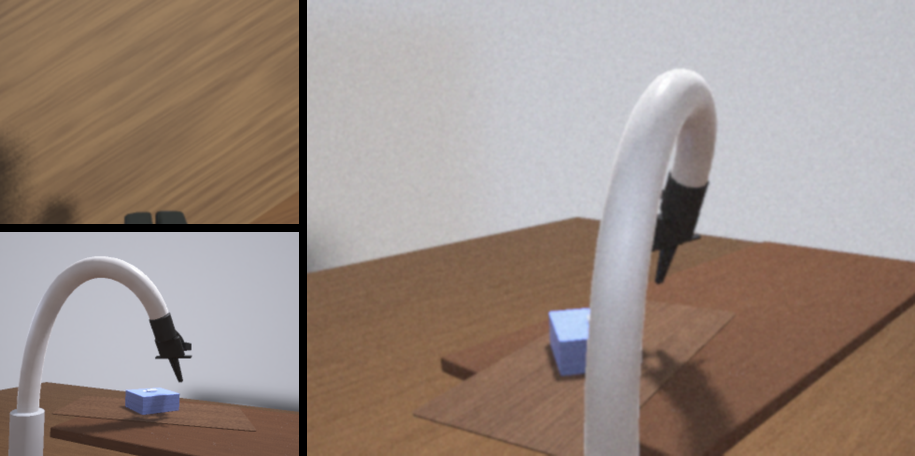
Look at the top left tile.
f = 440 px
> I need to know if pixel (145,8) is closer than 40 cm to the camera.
yes
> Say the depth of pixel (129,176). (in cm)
20.9 cm
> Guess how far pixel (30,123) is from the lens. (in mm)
197 mm
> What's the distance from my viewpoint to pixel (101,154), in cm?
20.5 cm
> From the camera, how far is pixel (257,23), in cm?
21.5 cm
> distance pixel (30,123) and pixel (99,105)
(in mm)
33 mm
